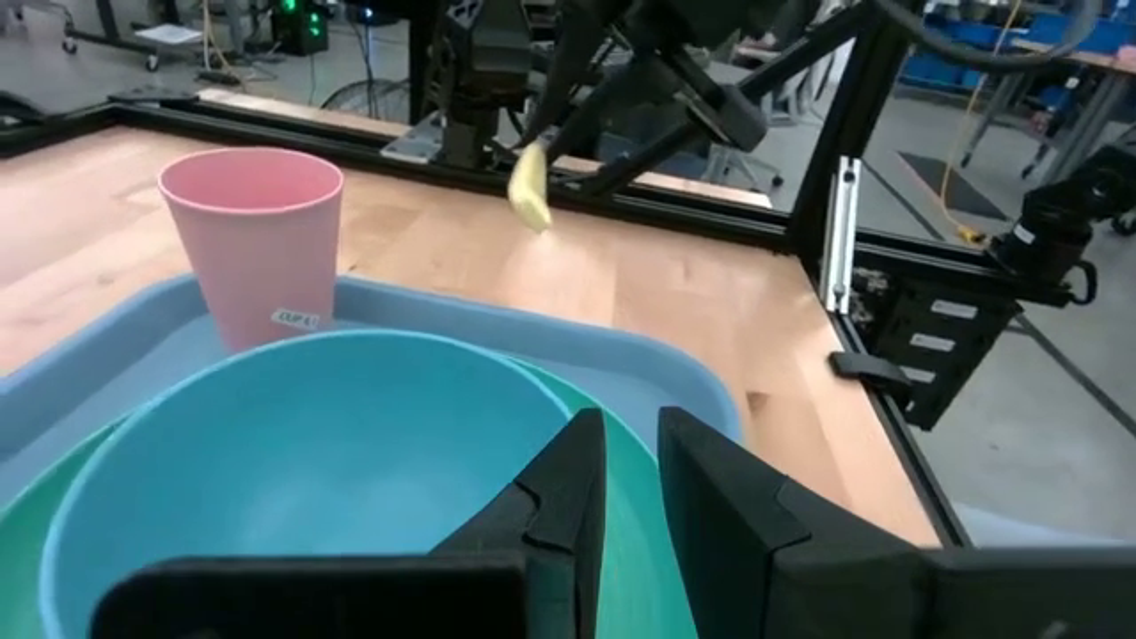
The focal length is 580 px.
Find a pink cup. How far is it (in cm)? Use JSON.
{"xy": [251, 213], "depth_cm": 25.8}
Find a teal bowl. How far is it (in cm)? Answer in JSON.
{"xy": [338, 444], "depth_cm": 22.9}
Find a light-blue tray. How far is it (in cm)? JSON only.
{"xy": [151, 343], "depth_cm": 32.7}
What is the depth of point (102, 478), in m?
0.161
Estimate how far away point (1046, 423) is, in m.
1.900
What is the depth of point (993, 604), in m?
0.036
